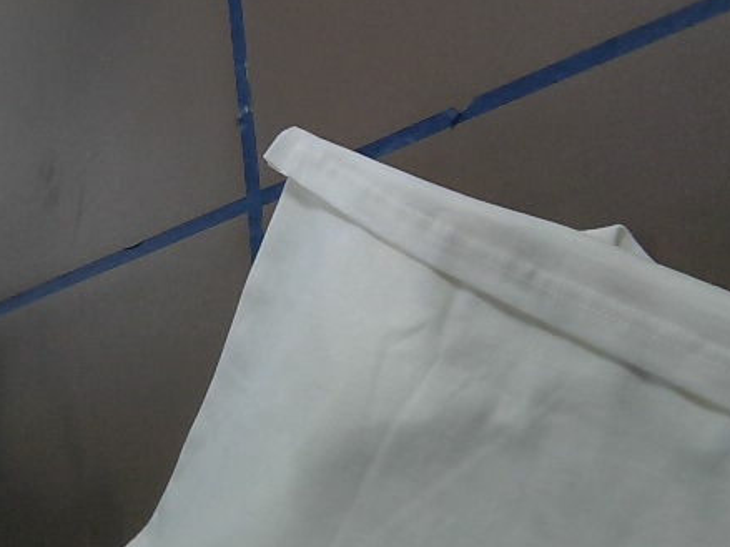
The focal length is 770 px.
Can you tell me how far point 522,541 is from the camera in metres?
0.304

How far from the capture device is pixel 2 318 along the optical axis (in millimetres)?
527

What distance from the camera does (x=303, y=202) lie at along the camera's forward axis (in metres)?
0.405

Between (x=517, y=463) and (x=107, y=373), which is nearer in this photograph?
(x=517, y=463)

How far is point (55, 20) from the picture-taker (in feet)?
1.952

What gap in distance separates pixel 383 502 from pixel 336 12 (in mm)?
271

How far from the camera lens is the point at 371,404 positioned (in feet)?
1.164

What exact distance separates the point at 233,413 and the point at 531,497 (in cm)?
16.2

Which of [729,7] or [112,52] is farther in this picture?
[112,52]

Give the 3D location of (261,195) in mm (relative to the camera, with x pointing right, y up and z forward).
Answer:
(-57, 44, 428)

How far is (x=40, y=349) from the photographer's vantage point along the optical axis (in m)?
0.496

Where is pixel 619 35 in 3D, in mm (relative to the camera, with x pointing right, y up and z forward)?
(114, 107, 343)

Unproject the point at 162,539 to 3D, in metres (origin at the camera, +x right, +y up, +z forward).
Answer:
(-0.105, -0.137, 0.398)

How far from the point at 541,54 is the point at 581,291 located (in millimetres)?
119

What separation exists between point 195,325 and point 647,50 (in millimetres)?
269

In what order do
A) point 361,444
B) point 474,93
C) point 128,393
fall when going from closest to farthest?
1. point 361,444
2. point 474,93
3. point 128,393

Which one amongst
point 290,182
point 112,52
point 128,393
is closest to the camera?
point 290,182

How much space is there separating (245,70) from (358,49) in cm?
8.1

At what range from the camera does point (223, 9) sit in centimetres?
49.3

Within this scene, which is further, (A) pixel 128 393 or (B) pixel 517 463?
(A) pixel 128 393

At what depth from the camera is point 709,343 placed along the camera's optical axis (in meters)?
0.288

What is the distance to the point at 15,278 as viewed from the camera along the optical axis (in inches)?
20.91

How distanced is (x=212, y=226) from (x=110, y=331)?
0.093 m
